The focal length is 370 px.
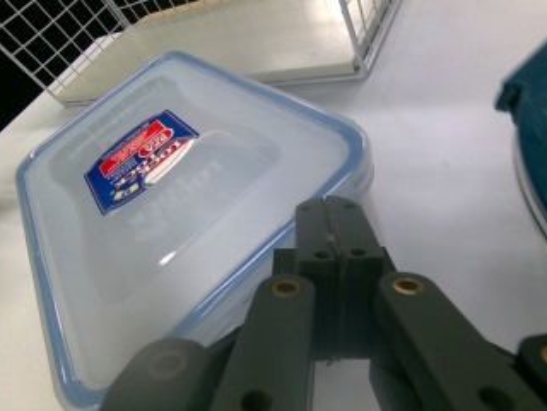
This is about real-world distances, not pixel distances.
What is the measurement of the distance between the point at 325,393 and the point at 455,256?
76 millimetres

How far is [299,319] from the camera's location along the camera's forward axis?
0.205 feet

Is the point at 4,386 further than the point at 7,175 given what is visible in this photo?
No

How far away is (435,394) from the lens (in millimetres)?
48

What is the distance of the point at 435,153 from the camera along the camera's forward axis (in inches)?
7.37

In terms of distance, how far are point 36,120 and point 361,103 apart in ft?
1.417

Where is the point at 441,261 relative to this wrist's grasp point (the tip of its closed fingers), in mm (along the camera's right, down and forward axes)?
(56, 17, 40)

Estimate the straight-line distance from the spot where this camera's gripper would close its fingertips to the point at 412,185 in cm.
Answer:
8.9

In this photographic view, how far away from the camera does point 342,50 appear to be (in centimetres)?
25.5

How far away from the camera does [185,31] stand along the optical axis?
1.361 ft

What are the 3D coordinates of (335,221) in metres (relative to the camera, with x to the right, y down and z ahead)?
(0.016, 0.004, 0.091)

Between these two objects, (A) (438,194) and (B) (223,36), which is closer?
(A) (438,194)

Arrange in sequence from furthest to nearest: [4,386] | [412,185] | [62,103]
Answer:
[62,103] > [4,386] > [412,185]

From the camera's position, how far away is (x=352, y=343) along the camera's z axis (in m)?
0.080

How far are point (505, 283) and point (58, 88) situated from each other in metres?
0.543

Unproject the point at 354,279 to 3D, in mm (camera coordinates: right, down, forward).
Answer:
(17, 16, 77)

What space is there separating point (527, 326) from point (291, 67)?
21.8 centimetres

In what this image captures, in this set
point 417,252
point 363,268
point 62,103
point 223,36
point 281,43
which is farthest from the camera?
point 62,103

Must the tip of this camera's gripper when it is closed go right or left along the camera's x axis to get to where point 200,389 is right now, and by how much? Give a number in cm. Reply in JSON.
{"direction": "left", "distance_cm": 2.5}

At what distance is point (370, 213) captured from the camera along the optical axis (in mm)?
182

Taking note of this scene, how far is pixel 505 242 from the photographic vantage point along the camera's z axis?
0.477 ft

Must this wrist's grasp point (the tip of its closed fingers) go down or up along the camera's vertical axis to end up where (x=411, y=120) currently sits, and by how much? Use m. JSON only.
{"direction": "up", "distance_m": 0.055}

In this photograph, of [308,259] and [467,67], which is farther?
[467,67]

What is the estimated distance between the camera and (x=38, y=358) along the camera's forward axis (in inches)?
8.51

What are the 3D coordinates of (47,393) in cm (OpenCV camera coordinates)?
(-11.8, 9.8, 19.8)

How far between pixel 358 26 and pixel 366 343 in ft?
0.824

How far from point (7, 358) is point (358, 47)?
0.286 meters
